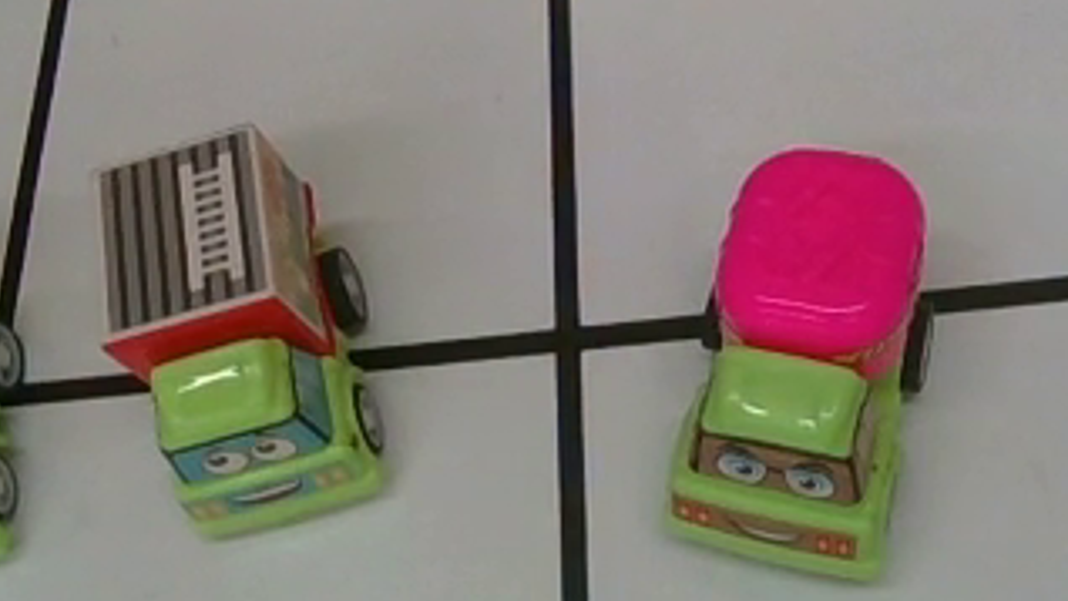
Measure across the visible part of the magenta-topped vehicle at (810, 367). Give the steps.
Actual size ≈ 5.5 cm
Opposite edges: (769, 559), (856, 156)
Size in the image = sqrt((856 - 769)^2 + (559 - 156)^2) = 412 px
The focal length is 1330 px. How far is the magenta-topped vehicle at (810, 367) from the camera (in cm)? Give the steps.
Depth = focal length * actual size / size in the image = 1330 * 5.5 / 412 = 17.8 cm
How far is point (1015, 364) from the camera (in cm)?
19.1
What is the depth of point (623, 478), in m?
0.20
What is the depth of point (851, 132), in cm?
21.3
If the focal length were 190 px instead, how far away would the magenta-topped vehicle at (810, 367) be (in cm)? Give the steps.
Depth = focal length * actual size / size in the image = 190 * 5.5 / 412 = 2.5 cm
